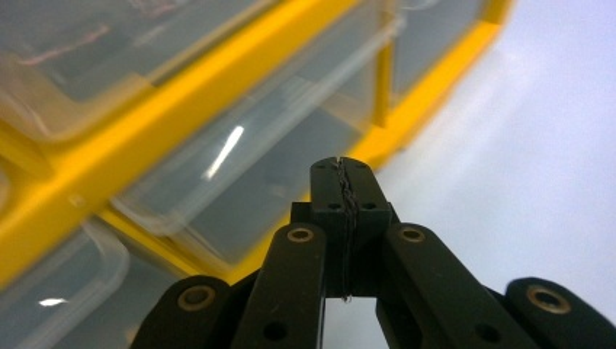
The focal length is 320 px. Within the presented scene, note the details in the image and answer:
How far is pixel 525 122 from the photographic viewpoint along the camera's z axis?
0.195 metres

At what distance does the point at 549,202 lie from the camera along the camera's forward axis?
165 millimetres

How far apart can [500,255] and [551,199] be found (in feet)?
0.146

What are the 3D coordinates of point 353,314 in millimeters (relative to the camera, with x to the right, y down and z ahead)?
(22, 67, 151)

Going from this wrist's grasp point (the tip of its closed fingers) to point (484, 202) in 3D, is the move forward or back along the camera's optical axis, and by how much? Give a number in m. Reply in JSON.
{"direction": "forward", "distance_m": 0.057}

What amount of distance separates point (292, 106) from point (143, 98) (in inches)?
1.61

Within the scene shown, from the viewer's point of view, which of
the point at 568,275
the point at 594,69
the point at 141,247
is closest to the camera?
the point at 141,247

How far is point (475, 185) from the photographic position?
17.7 centimetres

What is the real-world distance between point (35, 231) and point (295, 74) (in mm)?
75

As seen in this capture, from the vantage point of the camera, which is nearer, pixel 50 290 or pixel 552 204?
pixel 50 290

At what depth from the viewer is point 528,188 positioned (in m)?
0.172

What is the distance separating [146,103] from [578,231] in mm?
196

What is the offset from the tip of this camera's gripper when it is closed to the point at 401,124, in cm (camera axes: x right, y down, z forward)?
(4.3, -3.6, 6.5)

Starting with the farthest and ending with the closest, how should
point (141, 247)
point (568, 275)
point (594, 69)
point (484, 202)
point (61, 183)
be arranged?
1. point (594, 69)
2. point (484, 202)
3. point (568, 275)
4. point (141, 247)
5. point (61, 183)

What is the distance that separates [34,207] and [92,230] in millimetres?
13

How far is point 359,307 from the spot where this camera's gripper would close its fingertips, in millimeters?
70

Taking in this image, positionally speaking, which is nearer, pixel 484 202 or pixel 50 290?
pixel 50 290

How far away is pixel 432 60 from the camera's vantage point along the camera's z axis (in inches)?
7.54

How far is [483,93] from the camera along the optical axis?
213 millimetres

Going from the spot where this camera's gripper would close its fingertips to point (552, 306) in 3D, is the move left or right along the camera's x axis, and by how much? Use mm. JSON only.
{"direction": "right", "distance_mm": 33}

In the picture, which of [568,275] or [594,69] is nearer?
[568,275]

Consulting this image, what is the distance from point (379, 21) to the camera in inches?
4.45

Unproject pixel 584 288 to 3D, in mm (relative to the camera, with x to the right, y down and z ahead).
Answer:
(125, 51, 142)

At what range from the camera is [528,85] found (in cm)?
21.1

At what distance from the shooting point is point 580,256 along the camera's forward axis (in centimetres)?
14.9

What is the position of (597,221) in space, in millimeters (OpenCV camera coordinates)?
(145, 23, 157)

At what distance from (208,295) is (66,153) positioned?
4.3 centimetres
